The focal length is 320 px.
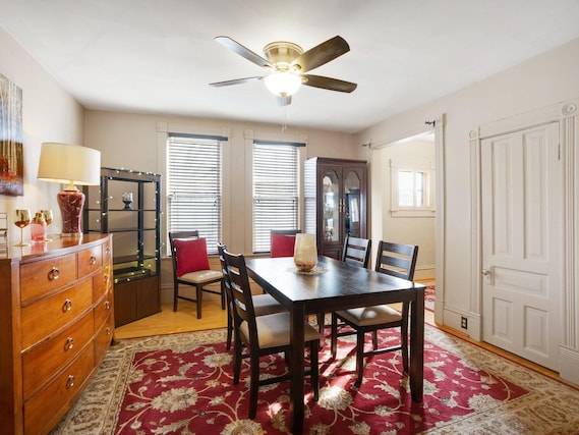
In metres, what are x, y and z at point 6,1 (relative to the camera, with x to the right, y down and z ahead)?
(-1.75, -1.34, 1.99)

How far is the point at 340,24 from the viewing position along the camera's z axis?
2187 millimetres

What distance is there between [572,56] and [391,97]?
1.56 metres

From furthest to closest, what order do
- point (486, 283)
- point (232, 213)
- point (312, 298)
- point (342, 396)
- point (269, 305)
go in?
point (232, 213), point (486, 283), point (269, 305), point (342, 396), point (312, 298)

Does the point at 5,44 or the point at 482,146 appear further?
the point at 482,146

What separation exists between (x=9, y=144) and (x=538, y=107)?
13.4 feet

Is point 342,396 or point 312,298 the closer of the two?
point 312,298

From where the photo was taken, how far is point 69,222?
2.68 meters

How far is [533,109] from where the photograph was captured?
260cm

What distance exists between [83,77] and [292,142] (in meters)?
2.70

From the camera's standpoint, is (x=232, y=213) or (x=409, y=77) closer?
(x=409, y=77)

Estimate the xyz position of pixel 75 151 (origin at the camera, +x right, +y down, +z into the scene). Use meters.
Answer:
(-1.69, -0.52, 2.54)

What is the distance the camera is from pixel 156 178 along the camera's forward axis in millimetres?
3920

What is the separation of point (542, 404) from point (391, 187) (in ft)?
13.1

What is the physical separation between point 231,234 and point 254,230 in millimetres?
355

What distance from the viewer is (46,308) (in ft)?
5.52

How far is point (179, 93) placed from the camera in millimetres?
3458

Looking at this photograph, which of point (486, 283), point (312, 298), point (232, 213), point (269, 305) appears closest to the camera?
point (312, 298)

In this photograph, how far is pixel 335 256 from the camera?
183 inches

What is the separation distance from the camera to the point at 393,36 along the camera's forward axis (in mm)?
2329

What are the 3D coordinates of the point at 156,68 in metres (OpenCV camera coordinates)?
(-1.20, -1.34, 2.87)

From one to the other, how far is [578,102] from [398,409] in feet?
8.21

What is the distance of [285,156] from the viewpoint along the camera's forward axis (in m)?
4.87
